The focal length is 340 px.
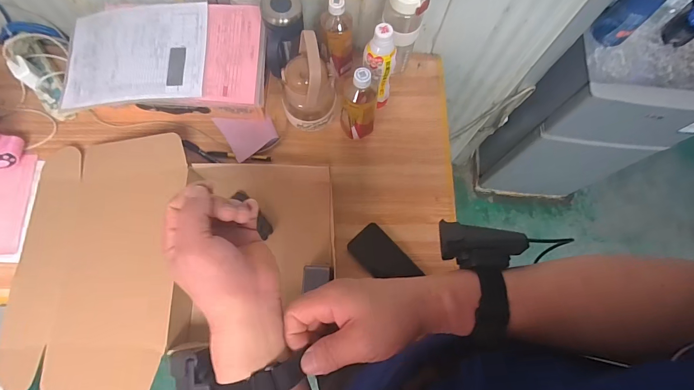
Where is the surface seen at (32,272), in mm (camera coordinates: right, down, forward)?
(-588, 146, 639)

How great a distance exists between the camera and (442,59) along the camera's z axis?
2.739ft

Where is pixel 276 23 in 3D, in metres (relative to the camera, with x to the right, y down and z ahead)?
(-0.134, -0.327, 0.649)

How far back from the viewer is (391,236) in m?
0.691

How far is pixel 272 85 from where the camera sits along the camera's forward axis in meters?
0.779

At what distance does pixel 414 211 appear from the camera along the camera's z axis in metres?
0.707

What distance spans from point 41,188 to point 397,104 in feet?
2.484

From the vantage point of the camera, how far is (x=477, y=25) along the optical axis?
743 millimetres

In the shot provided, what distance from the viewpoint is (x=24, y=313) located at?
60.9cm

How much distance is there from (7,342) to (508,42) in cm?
114.2

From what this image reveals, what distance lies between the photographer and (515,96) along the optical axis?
0.957 meters

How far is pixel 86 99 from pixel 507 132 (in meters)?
1.268

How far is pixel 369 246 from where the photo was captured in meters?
0.970

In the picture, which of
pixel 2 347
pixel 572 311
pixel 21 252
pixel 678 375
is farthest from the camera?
pixel 21 252

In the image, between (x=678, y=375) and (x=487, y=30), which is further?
(x=487, y=30)

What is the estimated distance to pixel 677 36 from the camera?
840 millimetres

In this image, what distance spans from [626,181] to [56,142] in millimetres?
1911

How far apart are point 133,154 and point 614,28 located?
1.132 m

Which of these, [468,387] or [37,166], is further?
[37,166]

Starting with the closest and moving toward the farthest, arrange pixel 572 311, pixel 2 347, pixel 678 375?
1. pixel 678 375
2. pixel 572 311
3. pixel 2 347

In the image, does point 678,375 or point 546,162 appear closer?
point 678,375

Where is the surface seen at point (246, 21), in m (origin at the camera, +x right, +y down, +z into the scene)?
(-0.203, -0.352, 0.691)

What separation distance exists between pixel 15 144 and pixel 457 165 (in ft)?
4.395
